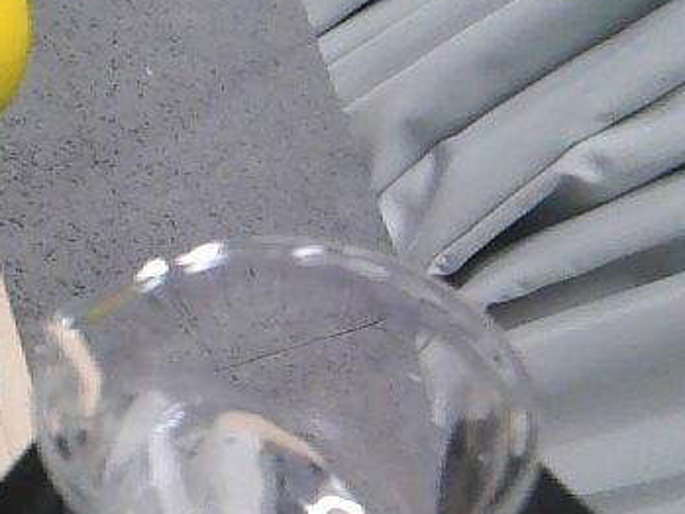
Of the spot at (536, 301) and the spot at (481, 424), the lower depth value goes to the spot at (481, 424).
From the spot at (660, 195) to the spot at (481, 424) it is 47 centimeters.
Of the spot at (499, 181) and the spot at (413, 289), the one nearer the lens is the spot at (413, 289).
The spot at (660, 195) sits 54 centimeters from the camera.
